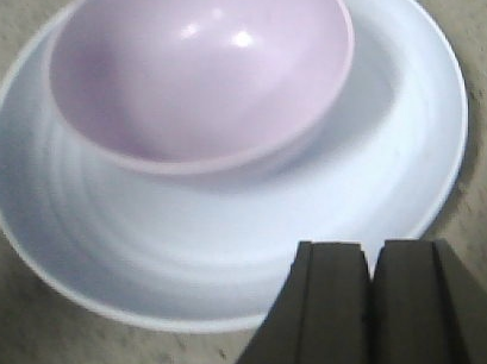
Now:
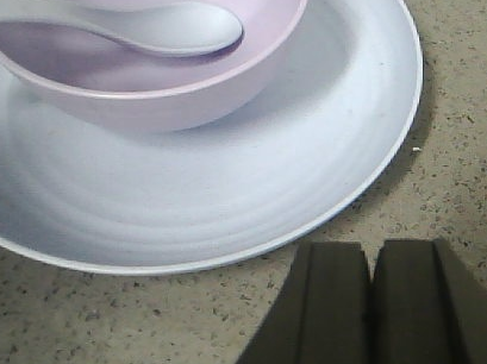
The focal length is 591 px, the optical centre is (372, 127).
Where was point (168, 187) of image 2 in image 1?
[229, 234]
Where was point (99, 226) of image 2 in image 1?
[169, 274]
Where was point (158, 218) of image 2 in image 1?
[221, 265]
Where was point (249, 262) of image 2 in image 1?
hidden
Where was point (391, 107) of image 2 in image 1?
[436, 149]
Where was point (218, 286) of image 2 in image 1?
hidden
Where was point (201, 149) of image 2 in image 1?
[258, 194]
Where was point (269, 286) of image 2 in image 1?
hidden
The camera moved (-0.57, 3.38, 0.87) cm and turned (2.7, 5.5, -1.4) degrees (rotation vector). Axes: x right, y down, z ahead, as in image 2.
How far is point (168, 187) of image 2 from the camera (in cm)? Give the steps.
In image 1: (229, 234)
Lens distortion: small
Corrected for the turn = (229, 234) rotated by (-2.7, -5.5, 1.4) degrees = (163, 262)
Disparity in y = 262 - 187 = 75 px
Pixels from centre = 262 - 127 = 135 px
Depth = (focal length * move down - pixels from centre * move ahead) / disparity = (591 * 3.38 - 135 * 0.87) / 75 = (1997.58 - 117.45) / 75 = 1880.13 / 75 = 25.1 cm
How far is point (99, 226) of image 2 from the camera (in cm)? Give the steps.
In image 1: (169, 274)
Lens distortion: small
Corrected for the turn = (169, 274) rotated by (-2.7, -5.5, 1.4) degrees = (96, 304)
Disparity in y = 304 - 226 = 78 px
Pixels from centre = 304 - 127 = 177 px
Depth = (focal length * move down - pixels from centre * move ahead) / disparity = (591 * 3.38 - 177 * 0.87) / 78 = (1997.58 - 153.99) / 78 = 1843.59 / 78 = 23.6 cm
